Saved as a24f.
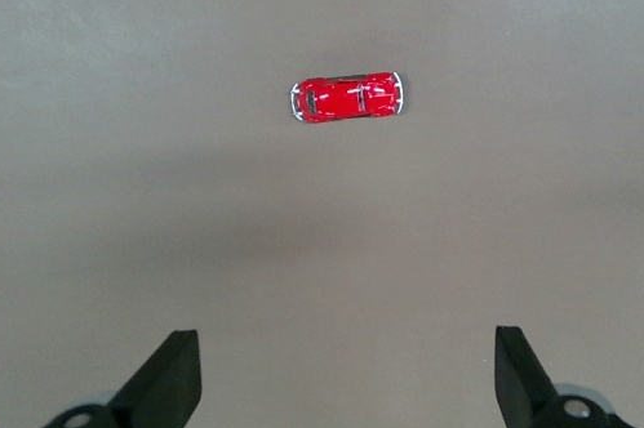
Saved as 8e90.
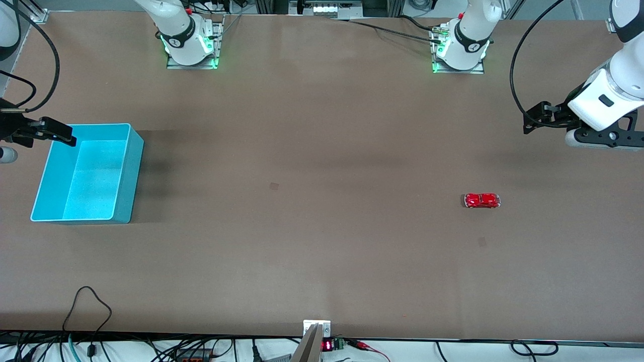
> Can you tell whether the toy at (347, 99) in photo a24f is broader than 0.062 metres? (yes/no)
No.
